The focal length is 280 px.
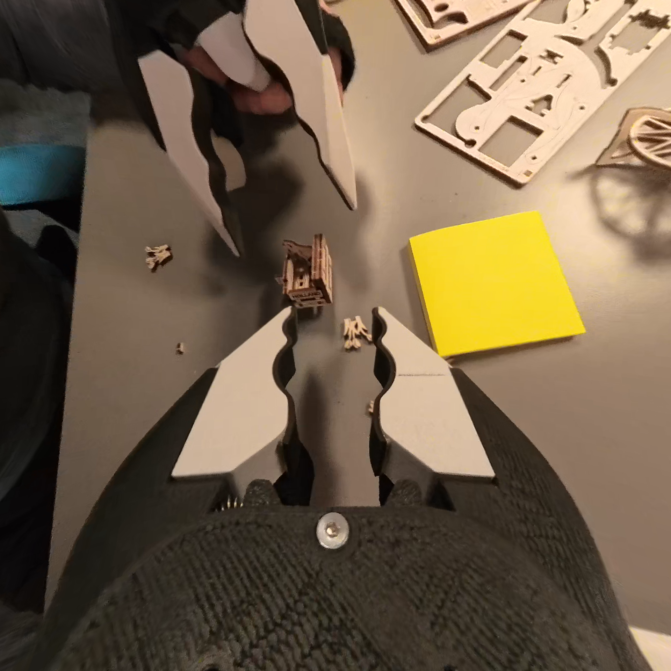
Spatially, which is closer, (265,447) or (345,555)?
(345,555)

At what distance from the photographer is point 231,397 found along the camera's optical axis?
0.083m

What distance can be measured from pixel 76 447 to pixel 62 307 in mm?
182

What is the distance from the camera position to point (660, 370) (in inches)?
5.75

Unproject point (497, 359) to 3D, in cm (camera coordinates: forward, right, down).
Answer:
(16.1, 9.2, 1.3)

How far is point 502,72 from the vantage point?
20.0 cm

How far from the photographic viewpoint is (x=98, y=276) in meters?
0.223

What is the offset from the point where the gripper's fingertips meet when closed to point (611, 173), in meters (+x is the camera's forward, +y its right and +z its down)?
(0.020, 0.171, -0.087)

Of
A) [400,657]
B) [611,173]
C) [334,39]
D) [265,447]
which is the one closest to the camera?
[400,657]

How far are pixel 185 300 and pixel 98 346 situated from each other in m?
0.074

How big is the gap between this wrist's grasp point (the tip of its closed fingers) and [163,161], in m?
0.216

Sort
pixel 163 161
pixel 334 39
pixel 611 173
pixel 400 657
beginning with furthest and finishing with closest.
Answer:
pixel 163 161 > pixel 611 173 > pixel 334 39 > pixel 400 657

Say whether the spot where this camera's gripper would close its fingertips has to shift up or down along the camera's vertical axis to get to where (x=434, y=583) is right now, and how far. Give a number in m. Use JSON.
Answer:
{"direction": "down", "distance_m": 0.052}

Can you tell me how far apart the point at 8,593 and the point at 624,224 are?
1.930ft

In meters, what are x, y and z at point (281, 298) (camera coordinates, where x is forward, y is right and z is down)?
(0.192, -0.037, -0.025)

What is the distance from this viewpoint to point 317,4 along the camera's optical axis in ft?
0.400

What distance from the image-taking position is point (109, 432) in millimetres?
190

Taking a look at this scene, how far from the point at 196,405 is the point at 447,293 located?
0.143m

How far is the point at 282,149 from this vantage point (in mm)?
221

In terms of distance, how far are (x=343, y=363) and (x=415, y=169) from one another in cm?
14.5

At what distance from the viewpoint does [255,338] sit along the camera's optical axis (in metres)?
0.109

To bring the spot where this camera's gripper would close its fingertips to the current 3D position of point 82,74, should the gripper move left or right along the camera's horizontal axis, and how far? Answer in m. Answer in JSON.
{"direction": "left", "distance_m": 0.227}

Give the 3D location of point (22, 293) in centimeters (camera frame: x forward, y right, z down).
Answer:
(25.8, -28.7, -3.8)

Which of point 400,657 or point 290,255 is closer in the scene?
point 400,657

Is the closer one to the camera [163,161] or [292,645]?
[292,645]

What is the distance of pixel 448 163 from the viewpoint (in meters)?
0.194

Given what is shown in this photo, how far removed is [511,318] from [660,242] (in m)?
0.097
